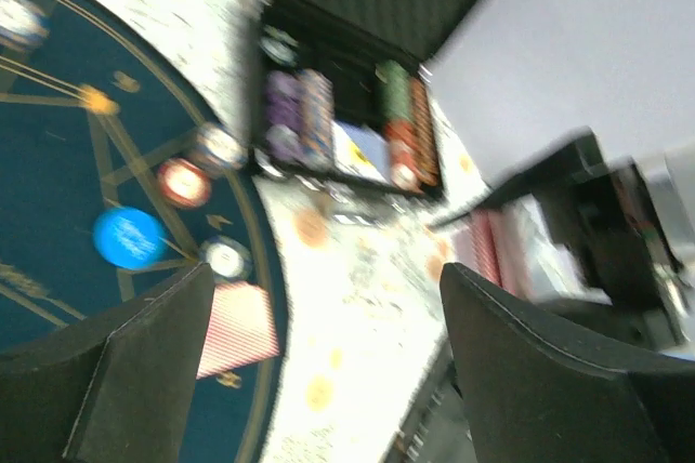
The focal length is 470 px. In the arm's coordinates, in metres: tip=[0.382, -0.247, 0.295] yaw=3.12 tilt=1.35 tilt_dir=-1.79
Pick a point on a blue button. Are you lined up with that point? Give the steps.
Blue button: pixel (128, 229)
Spot straight below the gripper: (93, 344)
Offset right in the image ≈ 0.008 m
Offset up in the image ≈ 0.090 m
Image right, in the arm's axes = (cos(yaw), sin(yaw)) = (cos(3.12), sin(3.12)) = (-1.000, 0.022)
Image up, in the arm's axes = (-sin(yaw), cos(yaw)) = (-0.022, -1.000)
Move = offset right × image right + offset up × image up = 0.008 × (-1.000, 0.022) + 0.090 × (-0.022, -1.000) = (-0.010, -0.090) m
Target = tip + move = (0.382, -0.247) + (-0.010, -0.090) = (0.372, -0.337) m
Length of the move = √((-0.010)² + (-0.090)²) = 0.091 m
Lined up (within 0.02 m)? 0.091 ≥ 0.02, so no
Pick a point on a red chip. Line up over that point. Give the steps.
Red chip: pixel (185, 184)
Spot straight below the gripper: (93, 344)
Offset right in the image ≈ 0.047 m
Offset up in the image ≈ 0.140 m
Image right, in the arm's axes = (cos(yaw), sin(yaw)) = (cos(3.12), sin(3.12)) = (-1.000, 0.022)
Image up, in the arm's axes = (-sin(yaw), cos(yaw)) = (-0.022, -1.000)
Move = offset right × image right + offset up × image up = 0.047 × (-1.000, 0.022) + 0.140 × (-0.022, -1.000) = (-0.050, -0.139) m
Target = tip + move = (0.382, -0.247) + (-0.050, -0.139) = (0.332, -0.386) m
Length of the move = √((-0.050)² + (-0.139)²) = 0.148 m
Lined up already (within 0.02 m)? 0.148 ≥ 0.02, so no
